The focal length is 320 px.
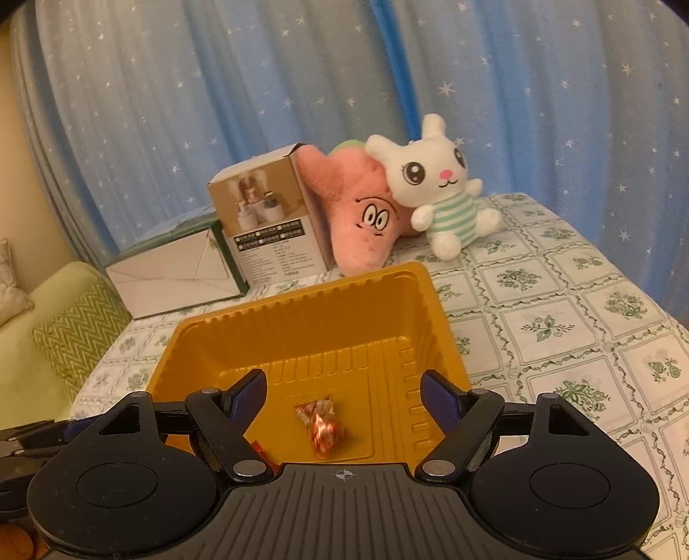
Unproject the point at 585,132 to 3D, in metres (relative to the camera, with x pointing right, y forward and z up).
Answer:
(0.488, 0.450, 0.336)

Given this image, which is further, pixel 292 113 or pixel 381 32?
pixel 292 113

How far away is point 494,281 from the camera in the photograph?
1.138 feet

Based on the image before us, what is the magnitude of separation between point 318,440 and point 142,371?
12.42 inches

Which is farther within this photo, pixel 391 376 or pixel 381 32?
pixel 381 32

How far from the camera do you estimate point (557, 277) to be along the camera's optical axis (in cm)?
31.5

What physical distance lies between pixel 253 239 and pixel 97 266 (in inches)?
47.69

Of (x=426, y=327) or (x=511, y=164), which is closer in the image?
(x=426, y=327)

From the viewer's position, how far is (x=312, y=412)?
0.827 feet

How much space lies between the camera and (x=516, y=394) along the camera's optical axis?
22.6 cm

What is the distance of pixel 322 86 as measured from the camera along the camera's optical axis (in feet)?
1.84

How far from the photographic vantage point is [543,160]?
0.53 meters

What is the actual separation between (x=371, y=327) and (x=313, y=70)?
55.6 cm

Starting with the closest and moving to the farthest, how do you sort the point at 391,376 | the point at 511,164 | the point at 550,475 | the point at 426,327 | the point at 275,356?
the point at 550,475
the point at 426,327
the point at 391,376
the point at 275,356
the point at 511,164

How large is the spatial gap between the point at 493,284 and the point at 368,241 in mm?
166

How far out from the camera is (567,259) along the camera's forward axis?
0.33m

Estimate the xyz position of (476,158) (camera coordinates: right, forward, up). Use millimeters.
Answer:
(246, 528, 262)

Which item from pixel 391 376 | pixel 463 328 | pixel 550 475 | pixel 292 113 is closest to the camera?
pixel 550 475

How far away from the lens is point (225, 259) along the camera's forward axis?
1.494ft

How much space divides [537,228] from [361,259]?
27.4 centimetres

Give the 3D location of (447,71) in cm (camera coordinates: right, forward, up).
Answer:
(18.0, 44.0, 39.8)

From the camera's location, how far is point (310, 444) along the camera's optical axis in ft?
0.80

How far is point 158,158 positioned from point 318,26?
0.61 meters
